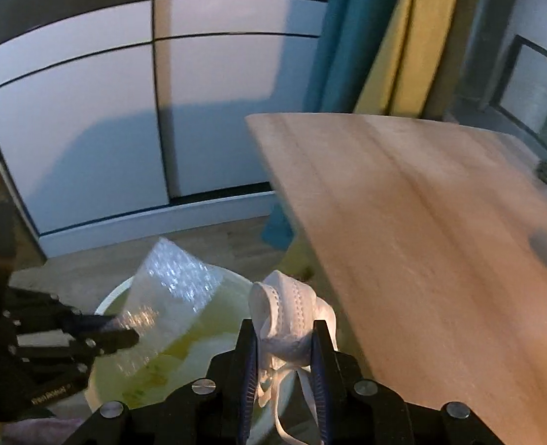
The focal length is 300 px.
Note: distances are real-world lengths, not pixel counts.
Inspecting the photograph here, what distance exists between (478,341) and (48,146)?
1024 millimetres

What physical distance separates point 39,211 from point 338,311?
3.536 feet

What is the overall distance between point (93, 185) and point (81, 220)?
0.17m

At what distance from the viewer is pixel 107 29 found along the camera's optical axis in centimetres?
56.4

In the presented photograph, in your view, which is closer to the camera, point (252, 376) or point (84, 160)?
point (252, 376)

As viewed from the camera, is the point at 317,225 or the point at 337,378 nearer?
the point at 337,378

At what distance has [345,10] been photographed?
585mm

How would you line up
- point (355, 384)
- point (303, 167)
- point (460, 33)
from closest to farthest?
1. point (355, 384)
2. point (303, 167)
3. point (460, 33)

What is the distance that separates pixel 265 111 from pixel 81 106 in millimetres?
581

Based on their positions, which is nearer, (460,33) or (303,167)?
(303,167)

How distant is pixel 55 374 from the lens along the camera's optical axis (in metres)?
0.14

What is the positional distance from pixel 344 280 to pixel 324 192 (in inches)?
3.30

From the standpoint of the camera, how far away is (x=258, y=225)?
1.24 metres

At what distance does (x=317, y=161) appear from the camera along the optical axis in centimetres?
27.0

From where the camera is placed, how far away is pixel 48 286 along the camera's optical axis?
891 mm

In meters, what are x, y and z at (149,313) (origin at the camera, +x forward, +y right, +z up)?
(0.233, -0.105, -0.074)

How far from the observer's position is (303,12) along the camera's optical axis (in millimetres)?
742

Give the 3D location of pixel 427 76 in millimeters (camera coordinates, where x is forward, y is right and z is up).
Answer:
(521, 312, 313)

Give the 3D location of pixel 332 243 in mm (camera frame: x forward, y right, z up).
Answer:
(201, 40, -14)

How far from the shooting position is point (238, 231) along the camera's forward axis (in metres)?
1.21

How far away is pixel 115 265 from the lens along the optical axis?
3.307 ft

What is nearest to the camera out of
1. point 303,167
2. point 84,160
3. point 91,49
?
point 303,167

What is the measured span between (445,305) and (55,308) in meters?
0.29
